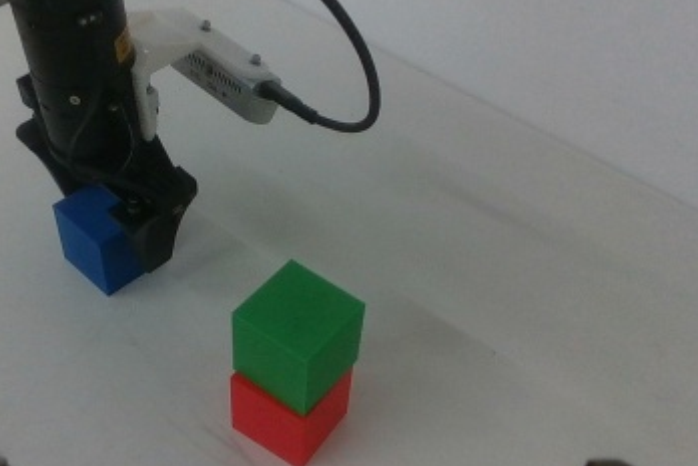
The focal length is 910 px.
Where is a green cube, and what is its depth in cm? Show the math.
Position in the image: (299, 318)
Edges: (259, 387), (331, 283)
Span in pixels = sqrt((331 - 259)**2 + (387 - 283)**2) = 126 px
Physical span ~ 6.7 cm
Distance = focal length * physical span / span in pixels = 910 * 6.7 / 126 = 48.4 cm
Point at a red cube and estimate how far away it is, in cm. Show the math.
Position in the image: (289, 434)
Edges: (233, 421), (342, 419)
Span in pixels = sqrt((342 - 233)**2 + (421 - 419)**2) = 109 px
Physical span ~ 6.3 cm
Distance = focal length * physical span / span in pixels = 910 * 6.3 / 109 = 52.6 cm
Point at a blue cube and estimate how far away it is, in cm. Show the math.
Position in the image: (99, 254)
Edges: (79, 191), (114, 292)
Span in pixels = sqrt((114 - 79)**2 + (292 - 191)**2) = 107 px
Physical span ~ 7.0 cm
Distance = focal length * physical span / span in pixels = 910 * 7.0 / 107 = 59.5 cm
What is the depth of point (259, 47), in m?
0.79
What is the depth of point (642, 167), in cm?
67.6
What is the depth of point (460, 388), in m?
0.56
